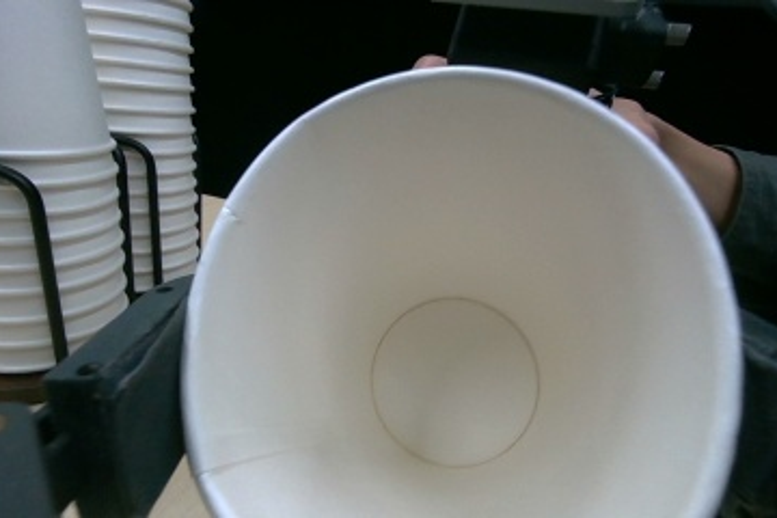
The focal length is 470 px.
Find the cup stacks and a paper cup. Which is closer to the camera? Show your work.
Cup stacks: pixel (44, 184), depth ≈ 22.7 cm
Paper cup: pixel (458, 324), depth ≈ 11.9 cm
Compare the depths: 11.9 < 22.7
Closer: paper cup
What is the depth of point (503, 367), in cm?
11.3
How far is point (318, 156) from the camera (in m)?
0.082
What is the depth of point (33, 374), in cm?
25.7
